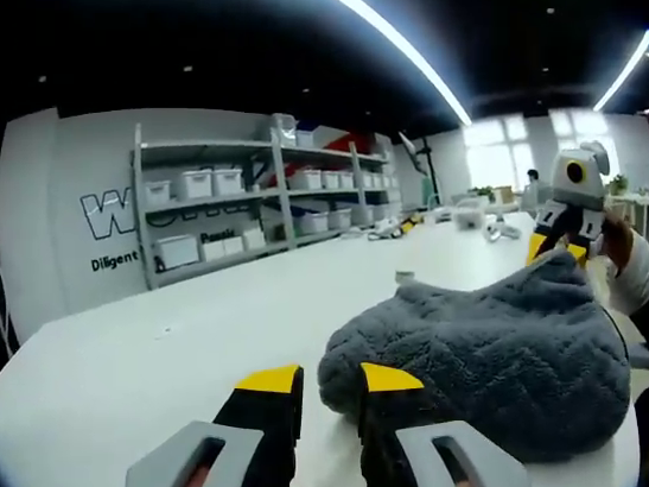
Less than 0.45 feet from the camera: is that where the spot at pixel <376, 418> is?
Yes

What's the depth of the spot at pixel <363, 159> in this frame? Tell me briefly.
It's about 13.6 feet away.

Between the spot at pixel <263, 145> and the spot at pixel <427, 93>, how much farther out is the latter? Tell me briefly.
I'd say 3.4 feet.

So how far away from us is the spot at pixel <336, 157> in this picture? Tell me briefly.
The spot at pixel <336, 157> sits about 12.0 feet away.

